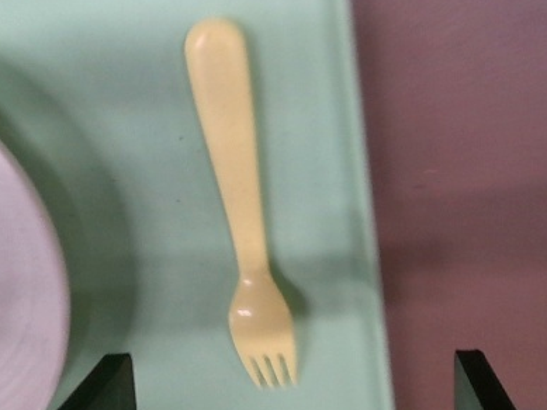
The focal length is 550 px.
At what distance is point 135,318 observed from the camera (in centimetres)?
25.0

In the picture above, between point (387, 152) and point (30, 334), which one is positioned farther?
point (30, 334)

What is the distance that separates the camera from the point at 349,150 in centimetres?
21.1

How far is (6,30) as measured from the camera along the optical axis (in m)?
0.21

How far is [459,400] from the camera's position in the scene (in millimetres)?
144

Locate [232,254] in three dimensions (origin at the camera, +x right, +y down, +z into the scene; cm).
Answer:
(-1.7, 2.1, 23.4)

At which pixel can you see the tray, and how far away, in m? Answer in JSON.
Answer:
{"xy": [328, 34], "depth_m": 0.199}

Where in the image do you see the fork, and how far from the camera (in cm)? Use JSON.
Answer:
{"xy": [241, 204], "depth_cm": 22.1}

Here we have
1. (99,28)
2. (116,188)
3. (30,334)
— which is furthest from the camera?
(30,334)

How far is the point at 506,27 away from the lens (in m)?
0.19

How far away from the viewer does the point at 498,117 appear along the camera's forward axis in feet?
0.68

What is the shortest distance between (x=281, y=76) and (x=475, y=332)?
141 millimetres

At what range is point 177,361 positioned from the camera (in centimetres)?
25.5

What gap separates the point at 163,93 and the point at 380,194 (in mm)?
95

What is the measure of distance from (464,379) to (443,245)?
0.10 metres

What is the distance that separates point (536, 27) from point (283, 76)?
9.8cm

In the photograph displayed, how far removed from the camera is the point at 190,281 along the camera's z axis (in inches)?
9.48

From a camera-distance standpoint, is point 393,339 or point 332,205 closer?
point 332,205

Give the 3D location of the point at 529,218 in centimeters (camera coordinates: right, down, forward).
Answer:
(10.7, 0.6, 21.9)
